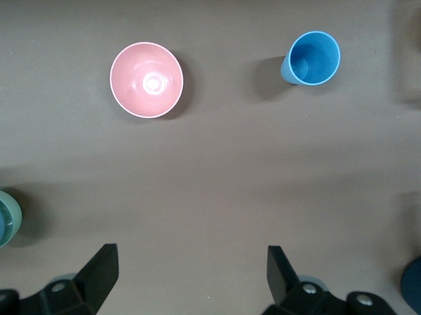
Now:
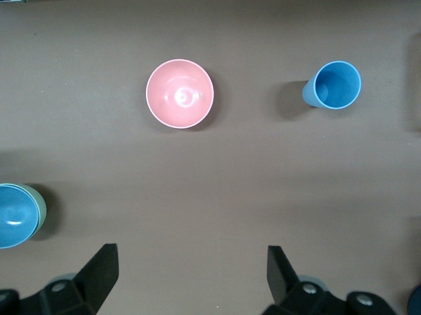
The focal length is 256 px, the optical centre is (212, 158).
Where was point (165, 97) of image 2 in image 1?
[133, 85]
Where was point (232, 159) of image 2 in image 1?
[211, 147]
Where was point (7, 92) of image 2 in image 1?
out of view
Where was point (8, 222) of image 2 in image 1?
out of view
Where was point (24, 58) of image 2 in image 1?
out of view
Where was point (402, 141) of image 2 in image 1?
[390, 114]
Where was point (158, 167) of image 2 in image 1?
[134, 161]
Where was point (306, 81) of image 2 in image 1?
[283, 57]
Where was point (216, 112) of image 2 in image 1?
[190, 97]
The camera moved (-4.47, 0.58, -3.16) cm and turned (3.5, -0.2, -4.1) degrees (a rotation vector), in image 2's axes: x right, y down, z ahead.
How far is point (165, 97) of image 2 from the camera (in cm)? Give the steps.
Same point in image 1: (133, 85)
Lens distortion: small
With the camera's turn undone = (133, 85) rotated by (-3.5, 0.2, 4.1) degrees = (140, 96)
Shift in x = 140 − 165 = -25 px
Pixels from centre = 140 − 212 = -72 px
Depth = (focal length × move right − pixels from centre × move ahead) ÷ shift = (256 × (-4.47) − (-72) × (-3.16)) ÷ (-25) = (-1144.32 − 227.52) ÷ (-25) = -1371.84 ÷ (-25) = 54.9 cm
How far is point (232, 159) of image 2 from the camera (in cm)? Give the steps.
Same point in image 1: (211, 147)
Lens distortion: small
With the camera's turn undone = (211, 147) rotated by (-3.5, 0.2, 4.1) degrees = (212, 163)
Shift in x = 212 − 232 = -20 px
Pixels from centre = 212 − 212 = 0 px
Depth = (focal length × move right − pixels from centre × move ahead) ÷ shift = (256 × (-4.47) − 0 × (-3.16)) ÷ (-20) = (-1144.32 − 0) ÷ (-20) = -1144.32 ÷ (-20) = 57.2 cm
